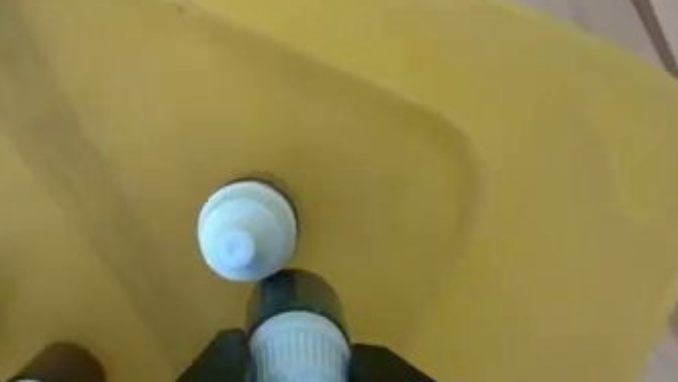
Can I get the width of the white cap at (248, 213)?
1.9 cm
